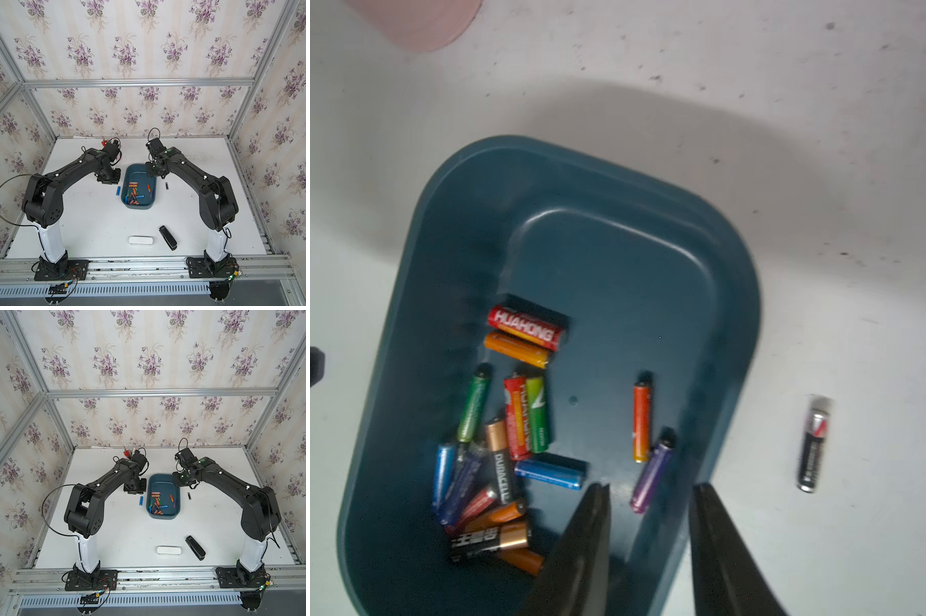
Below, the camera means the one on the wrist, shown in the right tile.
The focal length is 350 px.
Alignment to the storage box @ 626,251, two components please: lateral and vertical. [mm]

9 to the left, 23 up

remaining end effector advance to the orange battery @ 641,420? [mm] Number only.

92

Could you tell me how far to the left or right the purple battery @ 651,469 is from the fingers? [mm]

6 to the right

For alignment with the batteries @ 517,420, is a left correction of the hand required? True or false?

True.

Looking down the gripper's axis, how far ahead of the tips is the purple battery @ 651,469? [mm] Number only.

81

